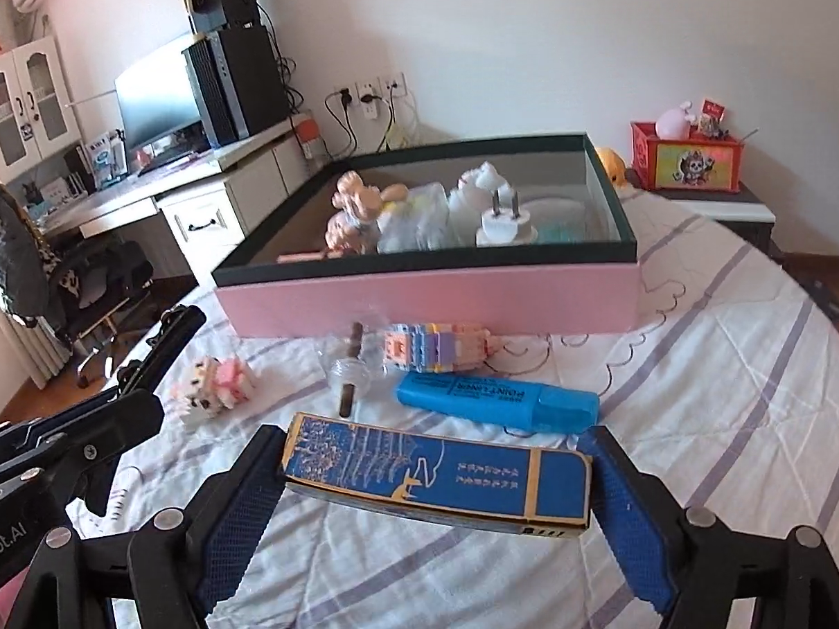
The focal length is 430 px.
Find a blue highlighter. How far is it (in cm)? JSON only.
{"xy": [495, 397], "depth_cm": 19.8}
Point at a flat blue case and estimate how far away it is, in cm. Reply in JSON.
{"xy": [439, 474], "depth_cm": 9.7}
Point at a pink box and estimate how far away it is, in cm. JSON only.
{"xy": [425, 297], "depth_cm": 24.7}
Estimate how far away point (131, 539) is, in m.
0.060
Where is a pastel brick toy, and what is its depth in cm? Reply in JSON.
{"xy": [432, 346], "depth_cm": 20.8}
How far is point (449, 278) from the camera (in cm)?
23.5
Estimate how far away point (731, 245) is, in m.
0.276
